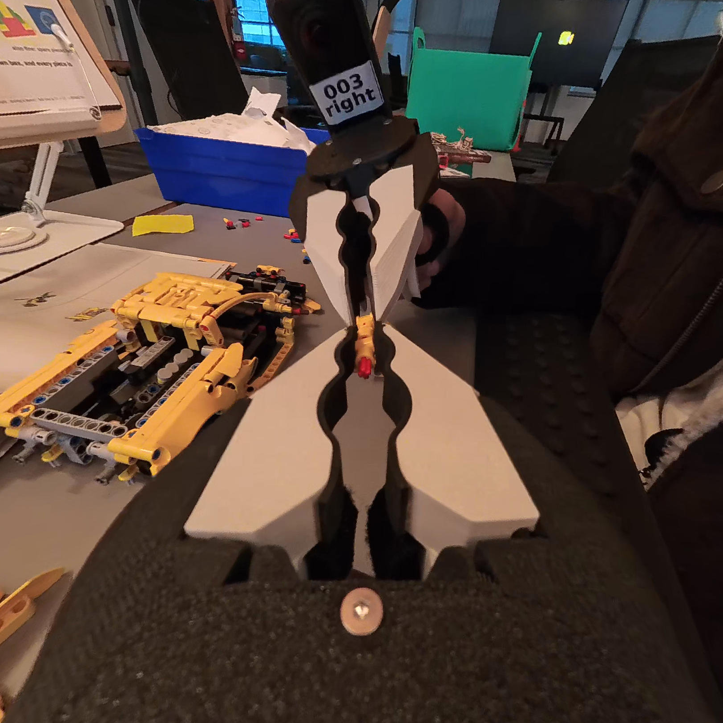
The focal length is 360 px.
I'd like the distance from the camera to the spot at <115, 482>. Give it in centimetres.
Approximately 21.3 cm.
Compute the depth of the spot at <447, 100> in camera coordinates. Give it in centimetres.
Approximately 121.3 cm.
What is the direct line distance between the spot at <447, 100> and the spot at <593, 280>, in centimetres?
Approximately 120.2 cm.
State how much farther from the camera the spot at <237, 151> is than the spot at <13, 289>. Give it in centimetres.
Approximately 16.6 cm.
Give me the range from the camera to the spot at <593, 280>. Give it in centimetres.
Approximately 32.7 cm.
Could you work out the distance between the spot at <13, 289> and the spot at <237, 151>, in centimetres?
Approximately 33.3 cm.
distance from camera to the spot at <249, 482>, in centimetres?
Approximately 7.3 cm.
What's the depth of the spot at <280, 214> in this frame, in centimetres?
Approximately 58.8 cm.
